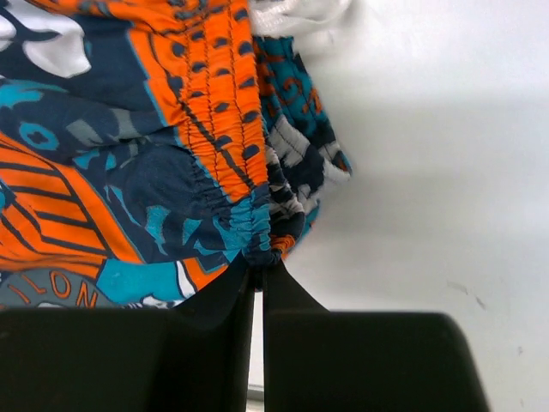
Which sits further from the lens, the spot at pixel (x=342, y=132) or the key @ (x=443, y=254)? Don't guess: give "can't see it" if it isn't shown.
can't see it
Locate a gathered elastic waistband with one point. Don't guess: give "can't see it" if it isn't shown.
(x=214, y=129)
